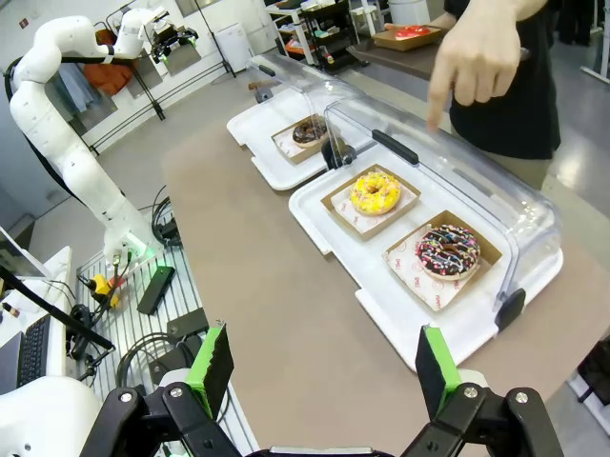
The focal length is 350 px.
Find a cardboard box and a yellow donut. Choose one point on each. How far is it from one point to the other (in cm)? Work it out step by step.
Cardboard box: at (395, 214), depth ~ 59.2 cm
Yellow donut: at (376, 190), depth ~ 63.7 cm
Difference across the image ~ 5.4 cm
Depth difference = 63.7 - 59.2 = 4.5 cm
Total distance = sqrt(difference across the image**2 + depth difference**2) = sqrt(5.4**2 + 4.5**2) = 7.0 cm
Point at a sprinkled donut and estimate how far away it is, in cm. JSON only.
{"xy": [448, 252], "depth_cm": 48.5}
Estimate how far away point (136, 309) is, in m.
0.880
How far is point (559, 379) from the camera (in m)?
0.344
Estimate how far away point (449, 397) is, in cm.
9.2
